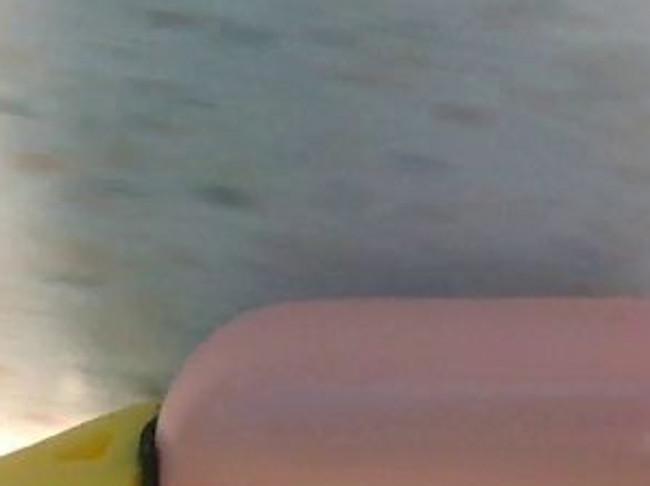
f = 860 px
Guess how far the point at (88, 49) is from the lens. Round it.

0.09 metres

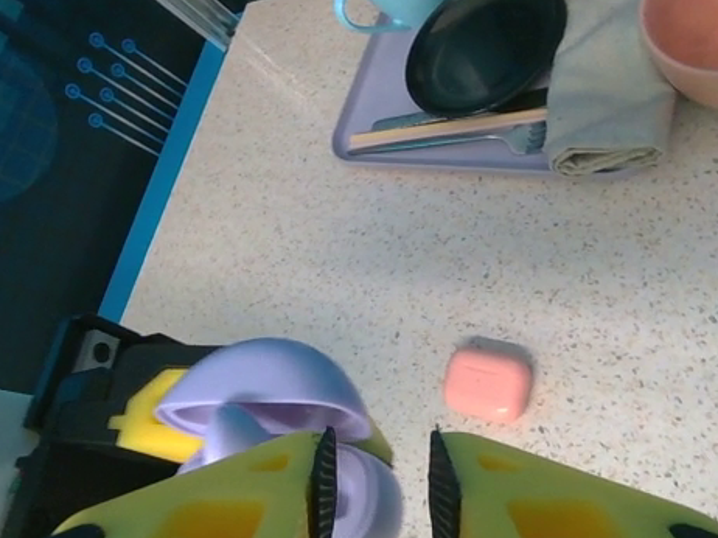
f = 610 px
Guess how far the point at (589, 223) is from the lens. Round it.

0.42 metres

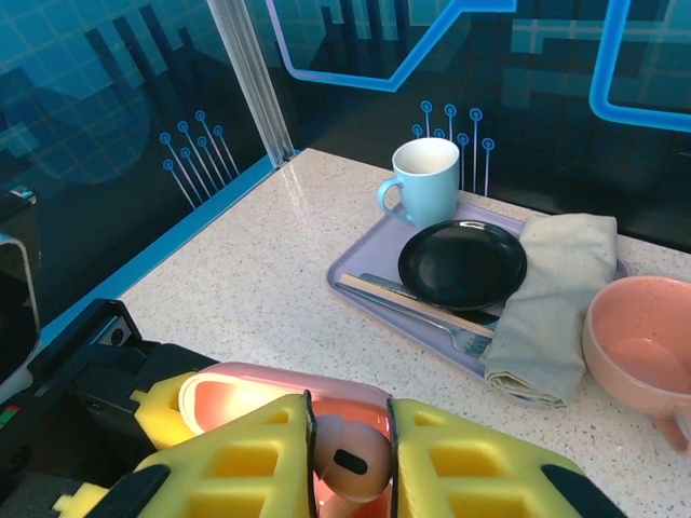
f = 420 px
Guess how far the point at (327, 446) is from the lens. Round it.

0.08 metres

